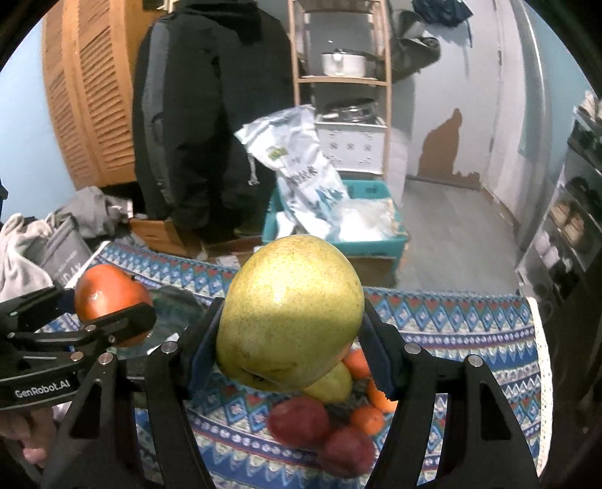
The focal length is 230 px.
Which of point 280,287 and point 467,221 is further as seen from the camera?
point 467,221

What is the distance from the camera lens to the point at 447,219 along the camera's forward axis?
1.113 m

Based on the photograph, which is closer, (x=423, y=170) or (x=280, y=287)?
(x=280, y=287)

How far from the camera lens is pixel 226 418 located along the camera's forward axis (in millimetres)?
237

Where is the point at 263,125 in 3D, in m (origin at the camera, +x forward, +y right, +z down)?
(0.497, -0.065, -0.277)

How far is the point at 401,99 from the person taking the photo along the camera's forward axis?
0.782 metres

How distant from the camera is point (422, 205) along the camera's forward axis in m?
1.221

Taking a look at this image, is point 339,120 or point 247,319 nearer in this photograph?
point 247,319

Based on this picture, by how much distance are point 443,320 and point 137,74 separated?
1011mm

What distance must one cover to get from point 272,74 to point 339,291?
2.427 ft

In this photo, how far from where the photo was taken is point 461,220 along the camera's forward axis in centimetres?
109.7

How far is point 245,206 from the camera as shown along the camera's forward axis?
70.9 cm

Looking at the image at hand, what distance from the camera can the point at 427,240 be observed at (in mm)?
1003

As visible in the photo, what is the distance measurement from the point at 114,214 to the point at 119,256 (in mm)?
451

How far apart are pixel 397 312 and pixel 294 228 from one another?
0.362m

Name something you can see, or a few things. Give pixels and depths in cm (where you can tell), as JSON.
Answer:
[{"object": "hanging dark coat", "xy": [211, 112], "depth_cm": 50.6}, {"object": "wooden shelf", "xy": [338, 78], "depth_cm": 56.7}, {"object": "orange fruit", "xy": [109, 301], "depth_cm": 10.6}, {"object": "teal crate", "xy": [338, 240]}, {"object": "yellow-green pear", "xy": [289, 316], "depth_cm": 7.7}]

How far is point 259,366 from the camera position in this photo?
0.243ft

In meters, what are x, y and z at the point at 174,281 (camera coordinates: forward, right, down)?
(0.451, -0.250, 0.082)
